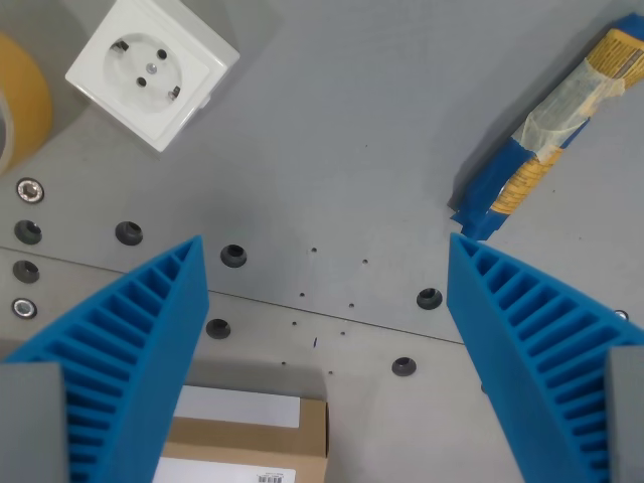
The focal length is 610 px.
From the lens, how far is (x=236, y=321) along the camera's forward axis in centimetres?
43.9

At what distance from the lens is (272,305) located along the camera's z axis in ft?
1.422

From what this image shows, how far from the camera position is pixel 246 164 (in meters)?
0.387

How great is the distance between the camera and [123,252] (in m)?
0.414

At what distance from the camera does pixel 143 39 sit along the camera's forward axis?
12.62 inches

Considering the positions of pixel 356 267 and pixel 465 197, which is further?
pixel 356 267

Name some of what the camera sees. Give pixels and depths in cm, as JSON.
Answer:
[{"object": "white label", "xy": [250, 410], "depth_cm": 44.1}, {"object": "grey table plate", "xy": [342, 121], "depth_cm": 37.5}, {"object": "white socket block", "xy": [151, 68], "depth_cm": 33.0}, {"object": "blue bag", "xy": [551, 141], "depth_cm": 34.3}]

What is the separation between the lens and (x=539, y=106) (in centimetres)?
35.7

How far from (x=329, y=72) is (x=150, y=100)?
0.105m

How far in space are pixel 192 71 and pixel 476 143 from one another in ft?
0.584

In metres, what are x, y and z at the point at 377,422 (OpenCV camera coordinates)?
(0.041, 0.137, 0.480)

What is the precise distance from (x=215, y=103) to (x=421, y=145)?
12.9 centimetres

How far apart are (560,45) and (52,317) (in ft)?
1.247

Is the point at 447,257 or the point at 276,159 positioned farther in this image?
the point at 447,257

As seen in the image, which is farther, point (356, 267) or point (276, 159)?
point (356, 267)

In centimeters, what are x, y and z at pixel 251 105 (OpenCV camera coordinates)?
(-4.5, -8.7, 37.1)

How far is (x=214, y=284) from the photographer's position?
0.425 meters

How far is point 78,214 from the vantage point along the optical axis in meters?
0.402
